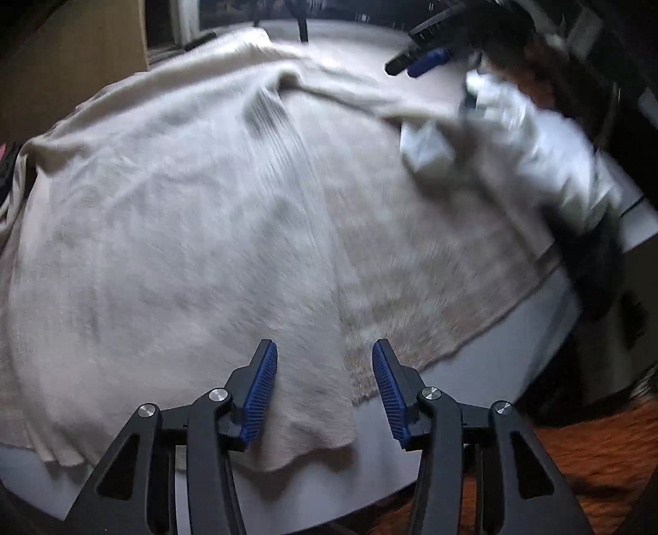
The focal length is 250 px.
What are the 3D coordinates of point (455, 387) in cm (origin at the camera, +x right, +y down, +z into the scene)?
(10.0, 8.6, 16.6)

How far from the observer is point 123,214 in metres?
0.142

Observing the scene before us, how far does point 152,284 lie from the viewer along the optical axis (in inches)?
5.17

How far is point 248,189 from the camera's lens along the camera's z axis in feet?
0.551

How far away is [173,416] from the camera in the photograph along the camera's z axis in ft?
0.214

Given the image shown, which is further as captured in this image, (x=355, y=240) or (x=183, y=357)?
(x=355, y=240)

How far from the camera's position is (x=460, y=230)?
203 mm

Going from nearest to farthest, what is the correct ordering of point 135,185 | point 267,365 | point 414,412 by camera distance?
point 414,412 → point 267,365 → point 135,185

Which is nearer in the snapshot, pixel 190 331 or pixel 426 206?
pixel 190 331

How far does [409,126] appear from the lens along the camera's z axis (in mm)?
222

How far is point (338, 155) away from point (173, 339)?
0.616ft

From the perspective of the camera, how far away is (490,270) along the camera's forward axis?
198 mm

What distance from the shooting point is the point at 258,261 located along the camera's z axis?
0.500 ft

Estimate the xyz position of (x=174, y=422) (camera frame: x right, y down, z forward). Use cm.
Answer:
(-5.1, 4.8, 6.2)

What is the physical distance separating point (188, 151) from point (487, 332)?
11.67 inches

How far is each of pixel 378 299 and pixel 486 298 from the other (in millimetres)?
106

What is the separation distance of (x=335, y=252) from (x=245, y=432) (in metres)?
0.127

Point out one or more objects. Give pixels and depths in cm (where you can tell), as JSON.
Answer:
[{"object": "white crumpled garment", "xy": [534, 136]}, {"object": "cream ribbed knit sweater", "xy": [172, 230], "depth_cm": 14.7}]
